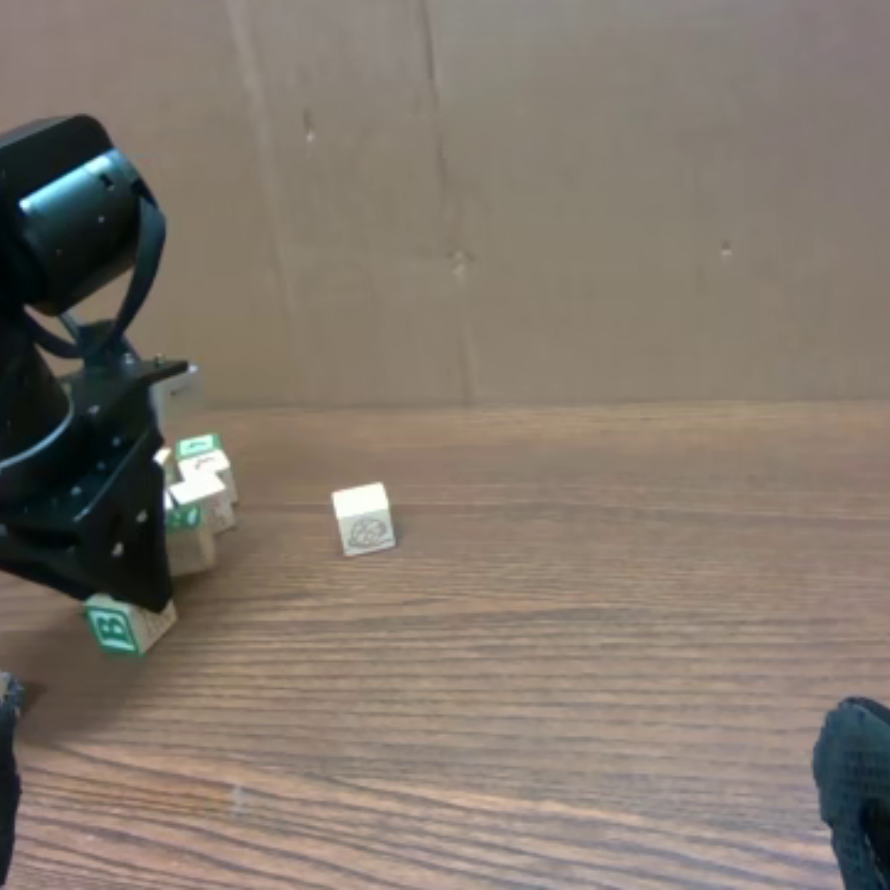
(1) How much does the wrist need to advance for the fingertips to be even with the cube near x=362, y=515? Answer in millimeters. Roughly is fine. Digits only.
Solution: 330
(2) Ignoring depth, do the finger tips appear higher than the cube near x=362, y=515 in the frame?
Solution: no
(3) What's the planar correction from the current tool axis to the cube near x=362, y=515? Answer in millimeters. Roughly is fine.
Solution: left by 44; down by 159
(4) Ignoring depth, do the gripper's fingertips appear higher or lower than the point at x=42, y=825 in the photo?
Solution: higher
